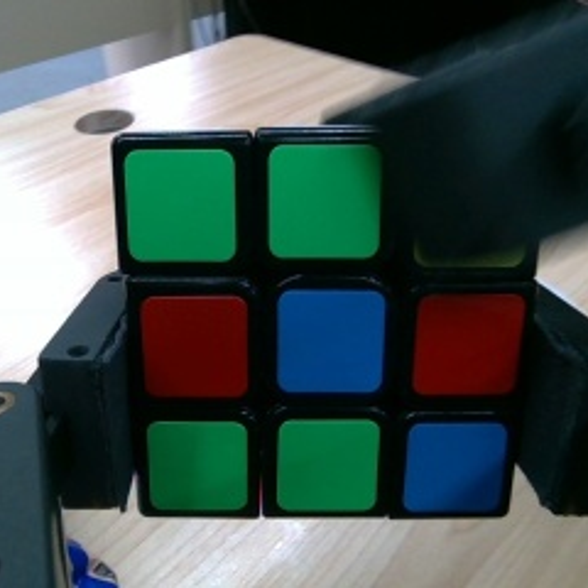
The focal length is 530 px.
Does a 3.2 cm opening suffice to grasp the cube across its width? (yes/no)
yes
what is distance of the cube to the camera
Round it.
8 cm
